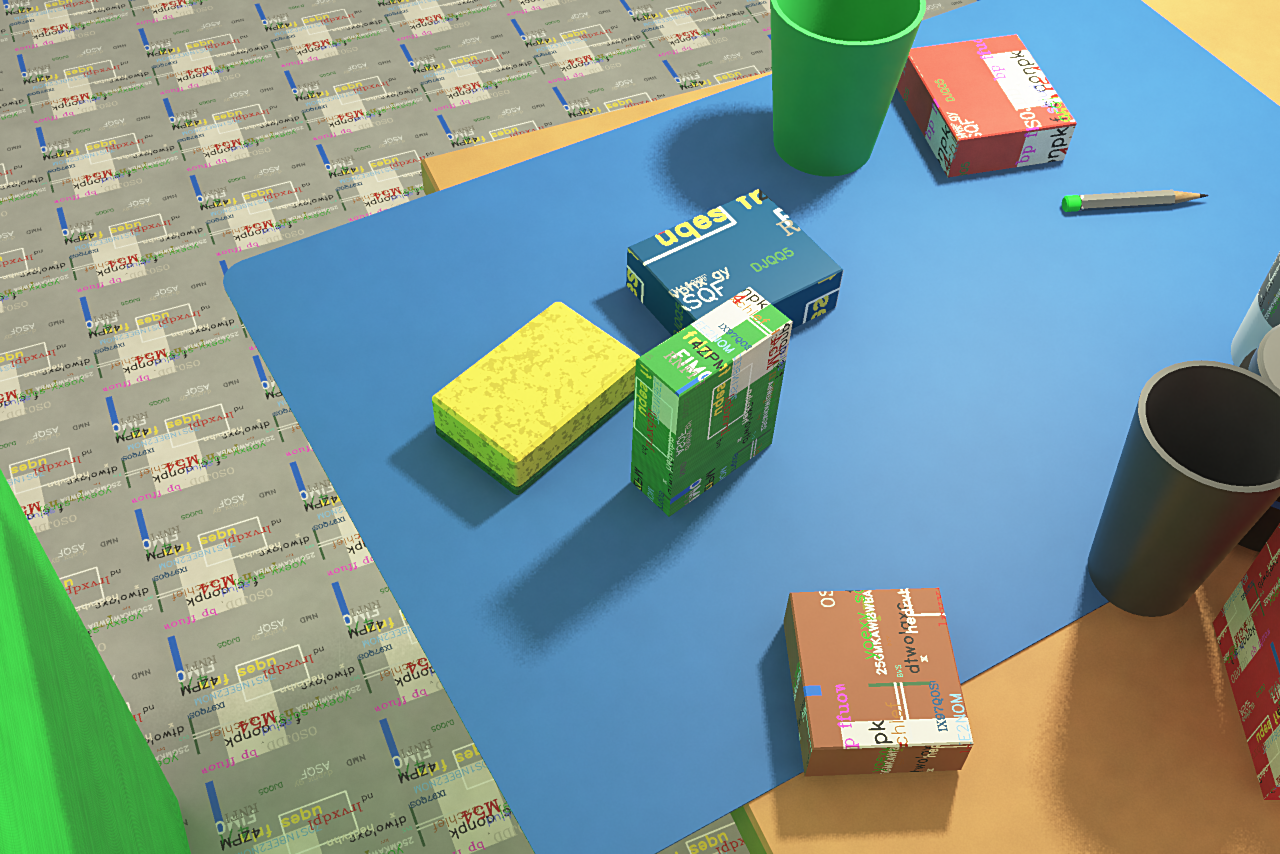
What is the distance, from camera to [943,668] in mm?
611

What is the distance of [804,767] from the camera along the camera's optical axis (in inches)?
23.85

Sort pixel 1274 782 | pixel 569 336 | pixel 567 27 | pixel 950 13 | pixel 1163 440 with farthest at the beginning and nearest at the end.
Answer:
pixel 567 27
pixel 950 13
pixel 569 336
pixel 1163 440
pixel 1274 782

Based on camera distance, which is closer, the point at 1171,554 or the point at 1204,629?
the point at 1171,554

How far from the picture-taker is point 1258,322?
0.735 meters

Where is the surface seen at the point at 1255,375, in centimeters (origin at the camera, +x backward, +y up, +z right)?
(-60.6, 2.2, 26.3)

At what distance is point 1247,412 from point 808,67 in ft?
1.001

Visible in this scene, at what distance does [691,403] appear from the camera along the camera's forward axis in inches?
24.74

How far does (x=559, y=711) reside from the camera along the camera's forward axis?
2.041 feet

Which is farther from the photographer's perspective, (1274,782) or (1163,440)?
(1163,440)

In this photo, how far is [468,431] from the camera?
0.686m

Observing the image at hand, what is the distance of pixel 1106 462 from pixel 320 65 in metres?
1.537

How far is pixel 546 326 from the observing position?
724mm

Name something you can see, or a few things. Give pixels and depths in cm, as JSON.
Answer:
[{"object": "box", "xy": [733, 263], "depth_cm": 75.6}]

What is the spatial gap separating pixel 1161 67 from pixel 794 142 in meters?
0.273

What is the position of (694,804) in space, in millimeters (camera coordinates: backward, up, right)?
(-597, -159, 23)

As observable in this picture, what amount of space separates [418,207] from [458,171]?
39 millimetres

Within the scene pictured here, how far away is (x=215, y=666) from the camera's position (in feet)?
4.587
